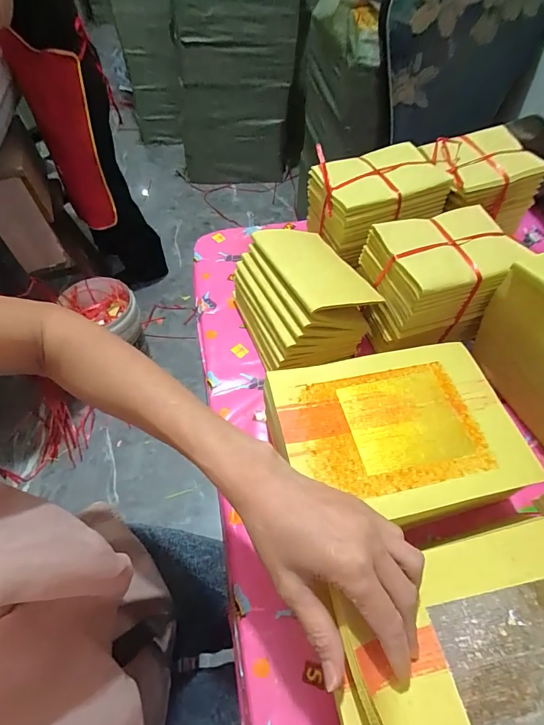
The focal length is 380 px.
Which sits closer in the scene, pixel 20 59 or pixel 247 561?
pixel 247 561

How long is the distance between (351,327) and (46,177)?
143.6cm

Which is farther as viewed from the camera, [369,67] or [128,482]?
[128,482]

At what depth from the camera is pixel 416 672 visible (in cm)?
24.6

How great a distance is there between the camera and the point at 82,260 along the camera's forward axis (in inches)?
65.08

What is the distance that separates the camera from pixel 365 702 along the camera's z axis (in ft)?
0.722

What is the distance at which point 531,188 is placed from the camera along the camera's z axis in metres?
0.561

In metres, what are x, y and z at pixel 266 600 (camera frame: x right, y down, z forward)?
(-0.005, 0.222, 0.356)

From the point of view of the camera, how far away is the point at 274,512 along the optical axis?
0.804 feet

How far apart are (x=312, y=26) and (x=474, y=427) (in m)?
1.436

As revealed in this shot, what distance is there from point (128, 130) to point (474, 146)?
7.413 feet

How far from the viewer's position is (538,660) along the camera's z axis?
0.823ft

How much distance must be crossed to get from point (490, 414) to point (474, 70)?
41.87 inches

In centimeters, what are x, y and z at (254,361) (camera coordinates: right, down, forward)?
(-2.4, -0.1, 51.3)

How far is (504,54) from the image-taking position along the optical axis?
3.195ft

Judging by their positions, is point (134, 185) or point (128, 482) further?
point (134, 185)

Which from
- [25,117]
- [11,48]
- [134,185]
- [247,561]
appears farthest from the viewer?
[134,185]

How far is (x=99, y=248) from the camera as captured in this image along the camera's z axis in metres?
1.613

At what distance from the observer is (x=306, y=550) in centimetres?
23.3

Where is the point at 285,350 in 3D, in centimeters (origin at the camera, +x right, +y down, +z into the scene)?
(1.5, -1.4, 44.2)

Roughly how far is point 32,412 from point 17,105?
3.117ft

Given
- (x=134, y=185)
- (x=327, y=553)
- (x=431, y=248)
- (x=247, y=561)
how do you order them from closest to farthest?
(x=327, y=553), (x=247, y=561), (x=431, y=248), (x=134, y=185)

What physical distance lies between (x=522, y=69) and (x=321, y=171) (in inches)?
36.05
